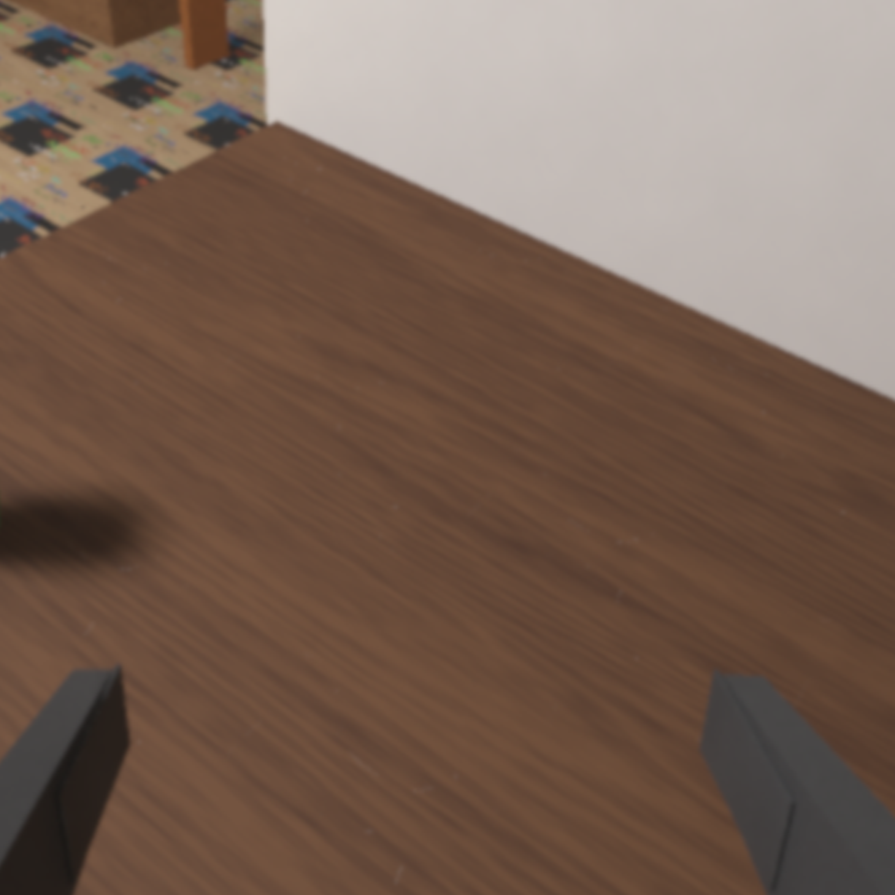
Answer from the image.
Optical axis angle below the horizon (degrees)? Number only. 43
